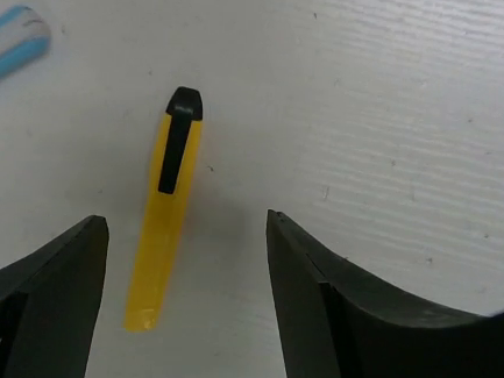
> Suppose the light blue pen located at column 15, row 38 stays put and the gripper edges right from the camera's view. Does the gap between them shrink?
No
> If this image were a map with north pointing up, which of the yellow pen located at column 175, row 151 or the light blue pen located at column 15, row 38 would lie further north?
The light blue pen
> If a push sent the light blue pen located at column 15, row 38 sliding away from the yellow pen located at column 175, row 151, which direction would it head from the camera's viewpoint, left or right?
Left
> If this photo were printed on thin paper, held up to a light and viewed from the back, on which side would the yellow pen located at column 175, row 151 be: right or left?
Right
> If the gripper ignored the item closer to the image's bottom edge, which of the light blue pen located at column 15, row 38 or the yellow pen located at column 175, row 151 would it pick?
The light blue pen
